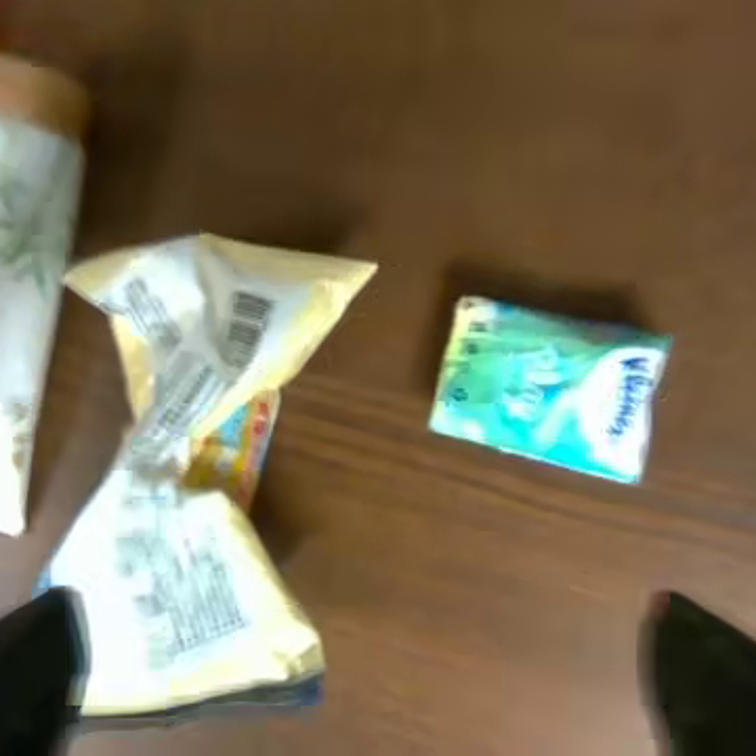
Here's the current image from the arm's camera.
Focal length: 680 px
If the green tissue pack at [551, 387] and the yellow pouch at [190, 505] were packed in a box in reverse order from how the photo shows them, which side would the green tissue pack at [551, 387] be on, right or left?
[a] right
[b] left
b
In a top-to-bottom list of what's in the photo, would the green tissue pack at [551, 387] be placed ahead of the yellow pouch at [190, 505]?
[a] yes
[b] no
a
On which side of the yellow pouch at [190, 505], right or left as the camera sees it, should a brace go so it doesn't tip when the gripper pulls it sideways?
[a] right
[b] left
a
